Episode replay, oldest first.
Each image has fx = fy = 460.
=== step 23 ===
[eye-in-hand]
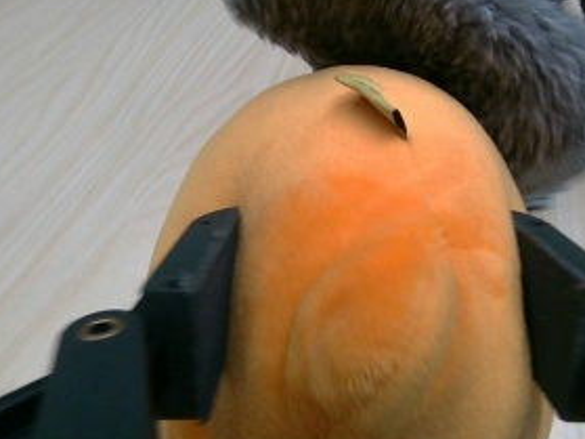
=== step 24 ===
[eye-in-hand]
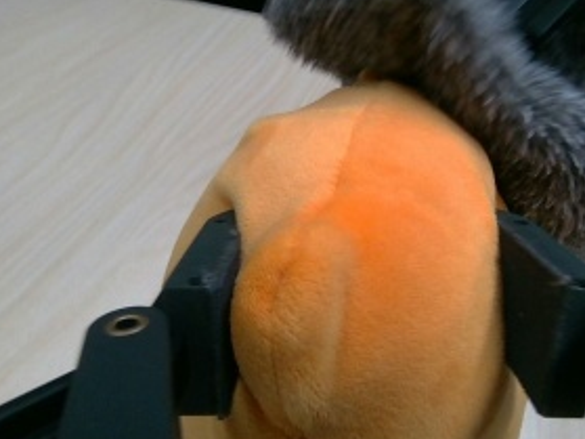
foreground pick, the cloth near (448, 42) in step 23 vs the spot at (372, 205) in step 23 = the spot at (372, 205) in step 23
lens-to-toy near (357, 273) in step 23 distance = 7.5 cm
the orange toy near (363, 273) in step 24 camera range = 7.4 cm
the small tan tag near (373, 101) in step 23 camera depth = 9.0 cm
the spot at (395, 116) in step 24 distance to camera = 8.9 cm
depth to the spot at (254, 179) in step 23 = 9.3 cm
